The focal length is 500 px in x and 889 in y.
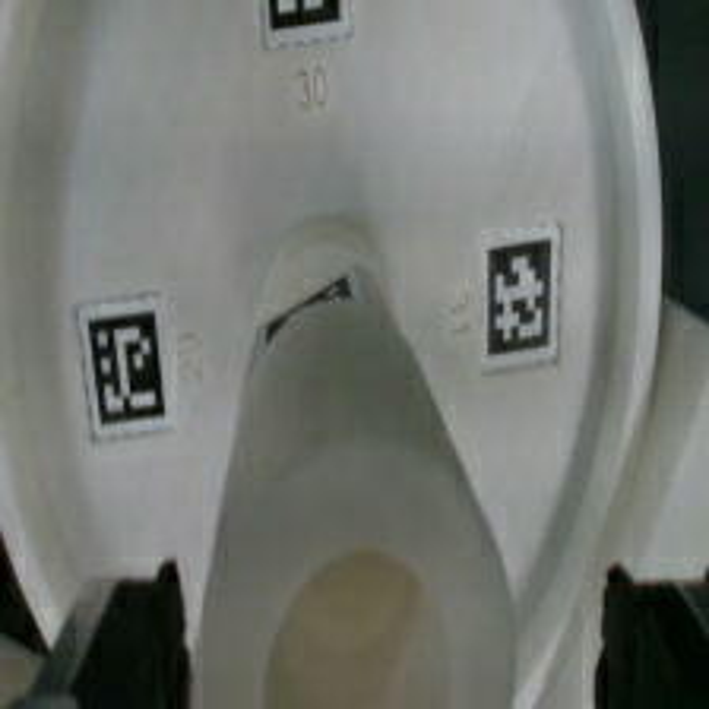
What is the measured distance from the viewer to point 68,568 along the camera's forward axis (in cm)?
16.1

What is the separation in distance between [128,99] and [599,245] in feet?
0.477

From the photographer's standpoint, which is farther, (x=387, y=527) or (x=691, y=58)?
(x=691, y=58)

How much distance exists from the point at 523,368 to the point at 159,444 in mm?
120

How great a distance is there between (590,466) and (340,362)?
0.123 metres

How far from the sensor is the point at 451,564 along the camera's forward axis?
65mm

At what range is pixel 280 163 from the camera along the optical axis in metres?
0.150

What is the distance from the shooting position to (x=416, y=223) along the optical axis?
156 millimetres

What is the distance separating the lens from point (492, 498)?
173mm

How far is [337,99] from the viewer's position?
148 mm

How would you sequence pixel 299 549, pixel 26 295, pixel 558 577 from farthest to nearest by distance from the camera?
1. pixel 558 577
2. pixel 26 295
3. pixel 299 549

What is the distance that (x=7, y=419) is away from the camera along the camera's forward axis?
14.7 centimetres

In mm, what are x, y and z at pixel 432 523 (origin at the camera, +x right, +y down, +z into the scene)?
(9, 13, 64)

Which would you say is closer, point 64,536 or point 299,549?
point 299,549

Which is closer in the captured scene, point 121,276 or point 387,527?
point 387,527

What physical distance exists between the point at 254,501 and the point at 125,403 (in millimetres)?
116

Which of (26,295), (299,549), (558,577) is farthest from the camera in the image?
(558,577)

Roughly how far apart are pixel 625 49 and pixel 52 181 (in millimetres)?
165

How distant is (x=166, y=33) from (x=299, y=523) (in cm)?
11.3

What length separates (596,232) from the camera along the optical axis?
0.159 meters

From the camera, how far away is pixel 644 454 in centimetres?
16.2

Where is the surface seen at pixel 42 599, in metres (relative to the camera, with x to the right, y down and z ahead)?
(-0.098, 0.044, 0.155)

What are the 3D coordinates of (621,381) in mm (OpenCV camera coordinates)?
(84, 6, 162)
